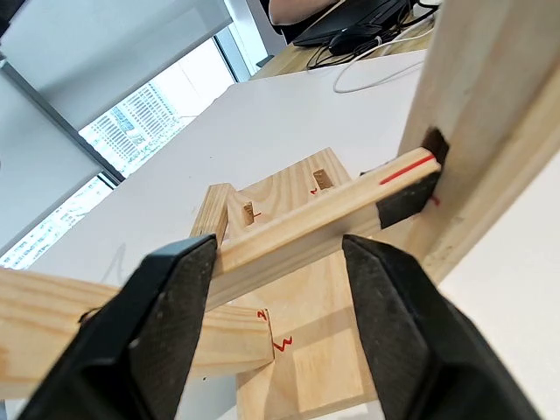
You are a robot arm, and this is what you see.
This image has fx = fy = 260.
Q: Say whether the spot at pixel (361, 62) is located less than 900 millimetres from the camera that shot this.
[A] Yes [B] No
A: A
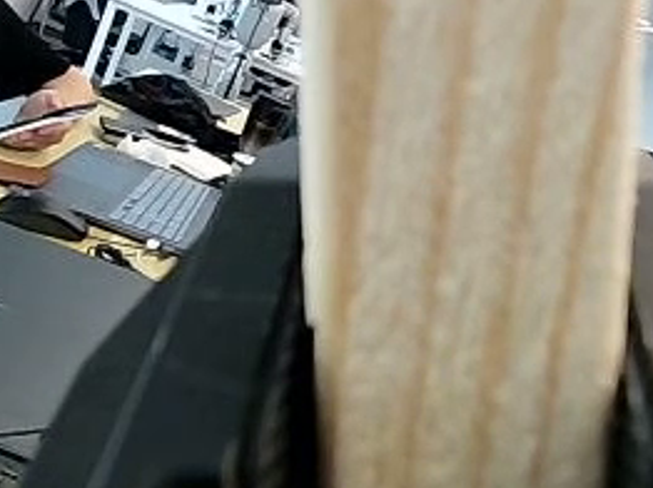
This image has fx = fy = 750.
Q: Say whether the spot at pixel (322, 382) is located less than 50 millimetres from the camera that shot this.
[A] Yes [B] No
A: B
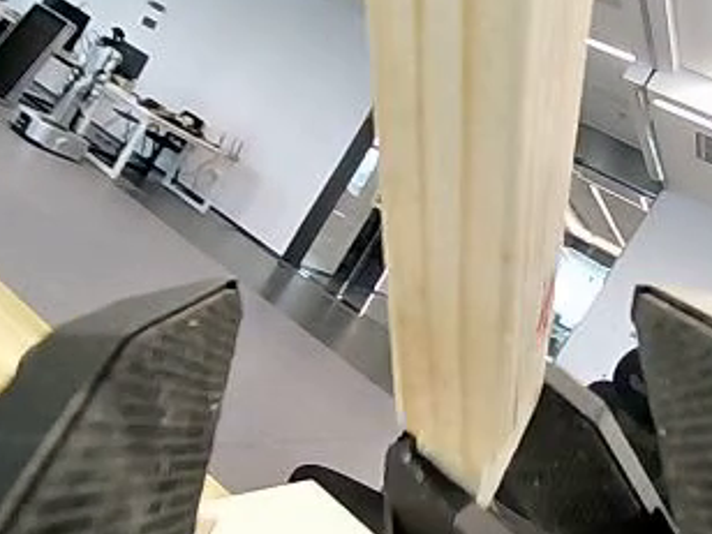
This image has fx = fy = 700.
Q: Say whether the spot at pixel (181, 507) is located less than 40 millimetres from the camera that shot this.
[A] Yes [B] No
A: B
